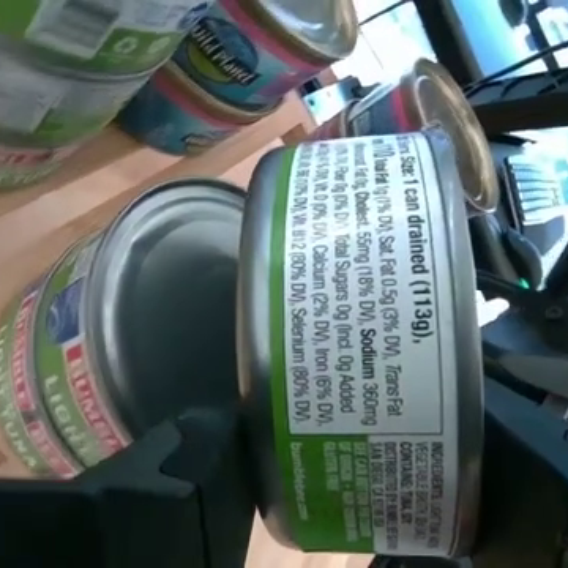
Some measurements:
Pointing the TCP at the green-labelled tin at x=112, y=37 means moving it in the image up.
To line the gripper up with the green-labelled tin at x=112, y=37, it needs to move 5 cm to the left.
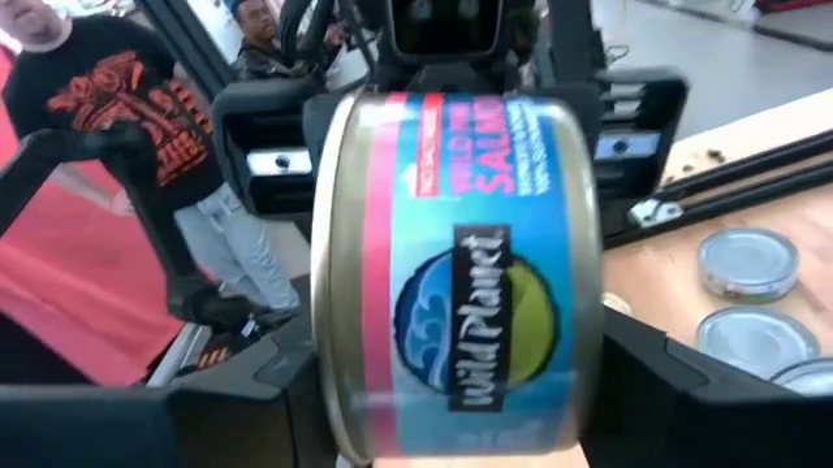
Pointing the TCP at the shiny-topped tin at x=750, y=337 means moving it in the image down.
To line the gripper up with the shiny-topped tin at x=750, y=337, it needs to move 29 cm to the right.
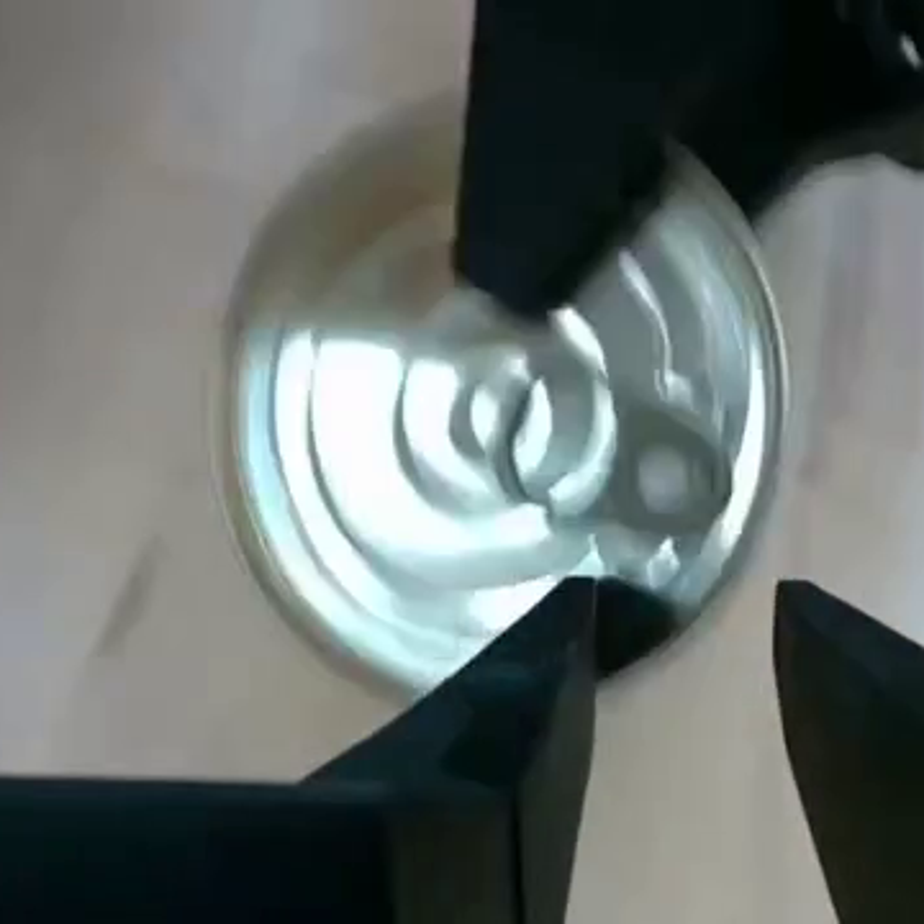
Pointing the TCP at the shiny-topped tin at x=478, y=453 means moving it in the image up.
